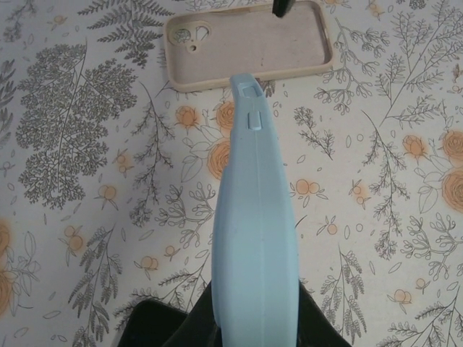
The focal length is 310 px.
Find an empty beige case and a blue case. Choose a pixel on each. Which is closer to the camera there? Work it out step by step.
Empty beige case: pixel (252, 45), depth: about 29.5 cm
Blue case: pixel (254, 217), depth: about 6.2 cm
Depths: 6.2 < 29.5
Closer: blue case
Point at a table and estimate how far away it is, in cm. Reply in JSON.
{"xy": [412, 253], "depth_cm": 25.5}
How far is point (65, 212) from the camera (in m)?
0.257
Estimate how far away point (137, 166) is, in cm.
26.7
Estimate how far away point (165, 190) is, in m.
0.263
